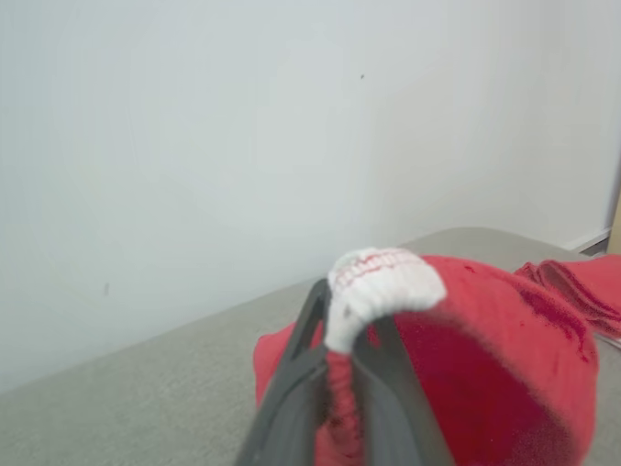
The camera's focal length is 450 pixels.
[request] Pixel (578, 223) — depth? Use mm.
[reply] ~1125mm
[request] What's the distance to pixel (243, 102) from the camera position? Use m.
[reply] ~0.573m
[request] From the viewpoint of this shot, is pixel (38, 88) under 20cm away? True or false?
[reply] False
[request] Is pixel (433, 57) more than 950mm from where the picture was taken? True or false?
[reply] False
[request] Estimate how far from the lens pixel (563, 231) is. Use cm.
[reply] ~109.4cm
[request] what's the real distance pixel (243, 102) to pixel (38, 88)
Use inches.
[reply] ~8.6in
